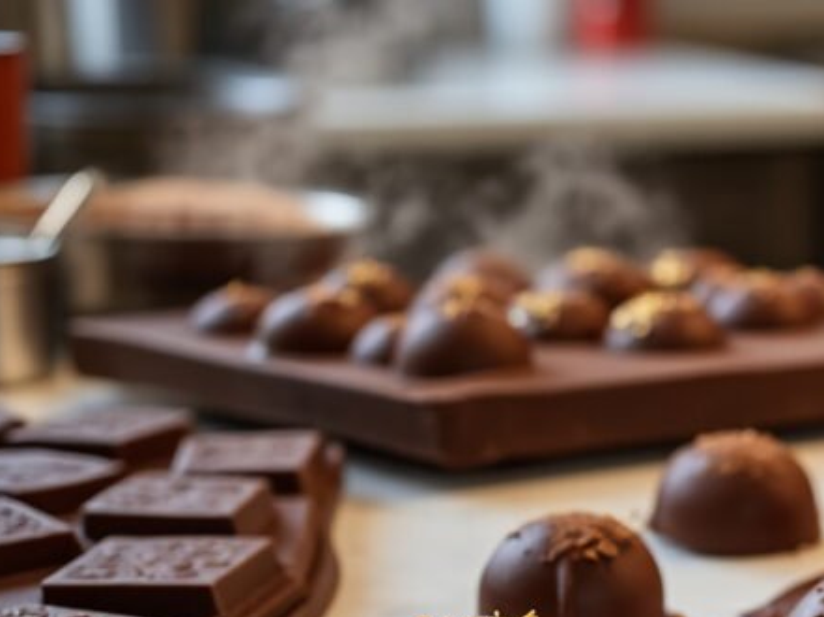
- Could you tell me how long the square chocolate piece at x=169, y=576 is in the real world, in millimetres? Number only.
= 39
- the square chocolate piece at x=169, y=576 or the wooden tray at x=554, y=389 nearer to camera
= square chocolate piece
